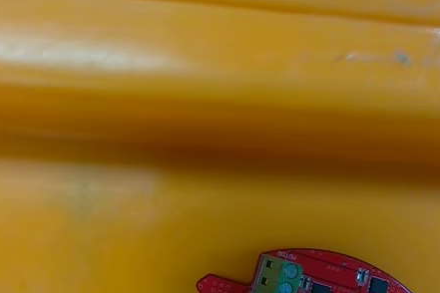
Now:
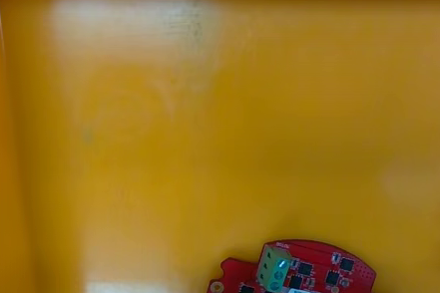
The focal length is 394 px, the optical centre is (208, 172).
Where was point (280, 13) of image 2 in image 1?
[188, 191]
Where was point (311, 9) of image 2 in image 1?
[226, 188]
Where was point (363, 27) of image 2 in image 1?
[288, 212]
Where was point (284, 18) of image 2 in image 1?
[193, 197]
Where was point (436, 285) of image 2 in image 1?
out of view
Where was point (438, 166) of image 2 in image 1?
out of view
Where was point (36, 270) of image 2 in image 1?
out of view
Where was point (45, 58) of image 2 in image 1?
out of view
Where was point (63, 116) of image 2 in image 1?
out of view
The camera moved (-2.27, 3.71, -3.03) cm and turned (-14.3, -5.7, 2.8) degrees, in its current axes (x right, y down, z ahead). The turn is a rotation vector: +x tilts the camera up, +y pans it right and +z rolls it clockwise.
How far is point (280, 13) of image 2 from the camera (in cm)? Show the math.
Match in image 1: (188, 191)
Lens distortion: small
Corrected for the turn = (188, 191) rotated by (14.3, 5.7, -2.8) degrees = (226, 92)
Shift in y = 92 - 13 = 79 px
Pixels from centre = 92 - 172 = -80 px
Depth = (focal length × move down - pixels from centre × move ahead) / shift = (394 × 3.71 - (-80) × (-3.03)) / 79 = (1461.74 - 242.4) / 79 = 1219.34 / 79 = 15.4 cm
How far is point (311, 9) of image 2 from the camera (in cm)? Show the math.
Match in image 1: (226, 188)
Lens distortion: small
Corrected for the turn = (226, 188) rotated by (14.3, 5.7, -2.8) degrees = (265, 86)
Shift in y = 86 - 9 = 77 px
Pixels from centre = 86 - 172 = -86 px
Depth = (focal length × move down - pixels from centre × move ahead) / shift = (394 × 3.71 - (-86) × (-3.03)) / 77 = (1461.74 - 260.58) / 77 = 1201.16 / 77 = 15.6 cm
